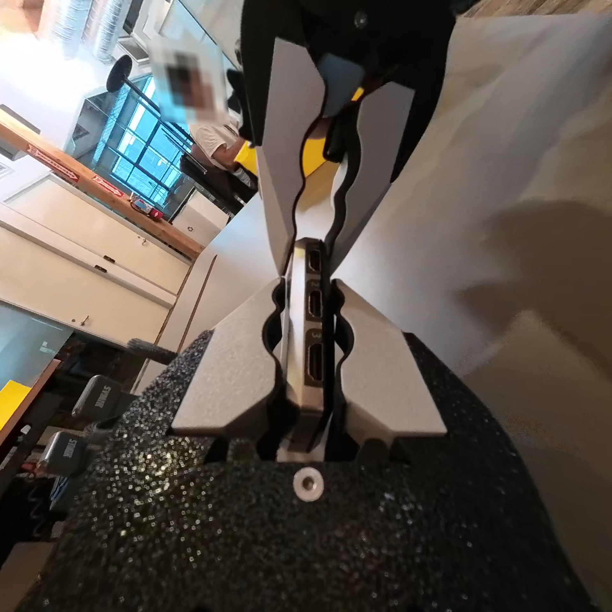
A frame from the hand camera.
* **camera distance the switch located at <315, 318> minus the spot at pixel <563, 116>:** -5.4 centimeters
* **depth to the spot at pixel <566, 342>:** 10.3 centimeters
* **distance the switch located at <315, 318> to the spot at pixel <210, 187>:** 211.5 centimeters
